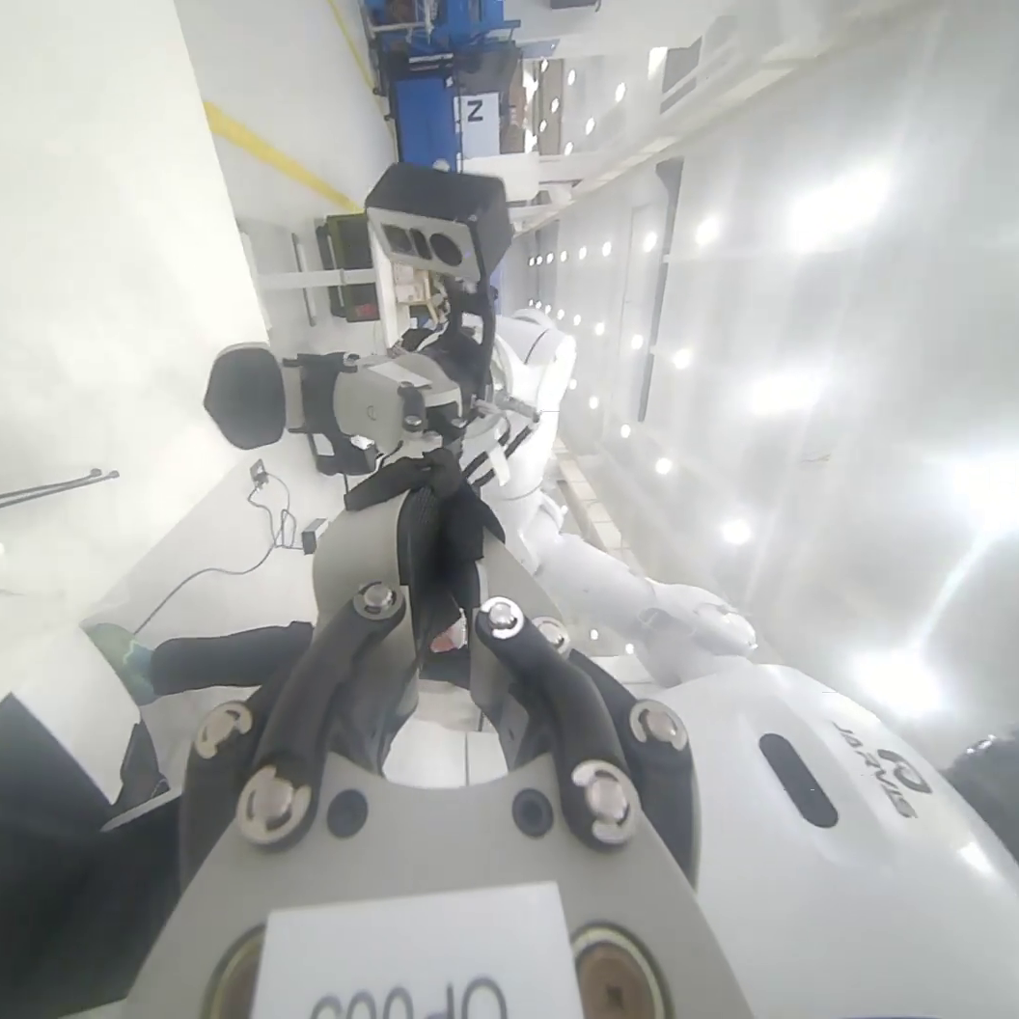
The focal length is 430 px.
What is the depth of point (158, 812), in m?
0.552
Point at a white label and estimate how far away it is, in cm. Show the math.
Position in the image: (415, 950)
Edges: (261, 950), (571, 950)
Apparent size = 571 - 261 = 310 px
Physical size: about 3.2 cm
Depth = focal length * physical size / apparent size = 430 * 3.2 / 310 = 4.4 cm
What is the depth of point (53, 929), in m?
0.464
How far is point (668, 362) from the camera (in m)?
5.536
